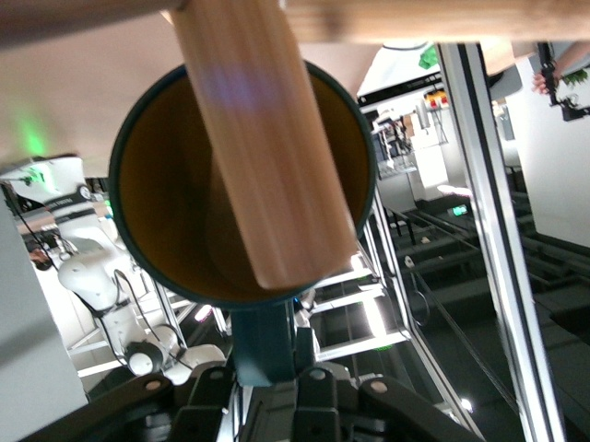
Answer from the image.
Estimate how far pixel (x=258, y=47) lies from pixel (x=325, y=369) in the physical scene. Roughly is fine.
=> Close to 10 centimeters.
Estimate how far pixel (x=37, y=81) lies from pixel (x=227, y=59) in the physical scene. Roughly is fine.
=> Close to 67 centimeters.
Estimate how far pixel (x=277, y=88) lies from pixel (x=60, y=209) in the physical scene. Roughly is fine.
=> Close to 120 centimeters.
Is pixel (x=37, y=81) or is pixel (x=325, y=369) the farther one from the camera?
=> Pixel (x=37, y=81), by depth.
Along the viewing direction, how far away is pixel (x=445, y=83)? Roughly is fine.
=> Looks like 50 centimeters.
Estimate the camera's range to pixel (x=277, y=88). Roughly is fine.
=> It's 7 centimeters away.
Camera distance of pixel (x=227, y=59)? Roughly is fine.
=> 7 centimeters.
